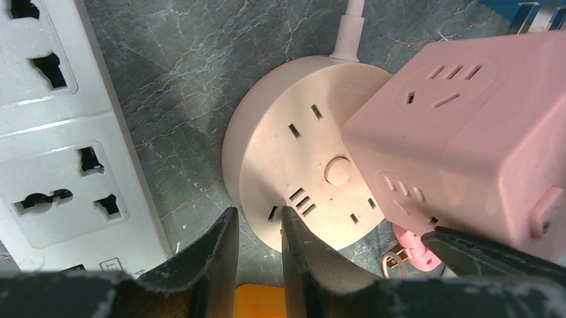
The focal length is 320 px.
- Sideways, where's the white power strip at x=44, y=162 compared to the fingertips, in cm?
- It's 6.9 cm left.
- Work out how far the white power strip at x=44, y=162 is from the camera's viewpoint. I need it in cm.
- Estimated at 10.2 cm.
